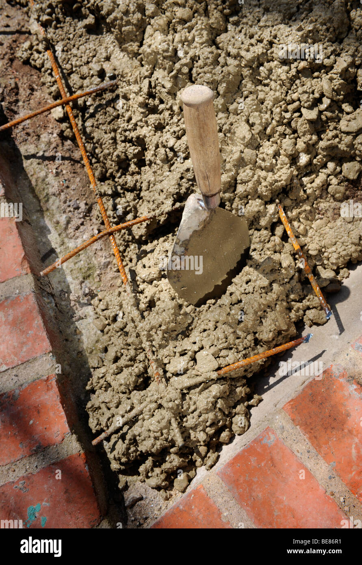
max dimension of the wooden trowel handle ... 14.8 centimetres
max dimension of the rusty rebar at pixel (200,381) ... 32.8 centimetres
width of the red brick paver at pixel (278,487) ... 9.4 centimetres
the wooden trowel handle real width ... 3.5 centimetres
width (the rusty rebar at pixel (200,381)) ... 0.8 centimetres
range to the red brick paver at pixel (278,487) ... 70.8 centimetres
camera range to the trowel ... 78.4 centimetres
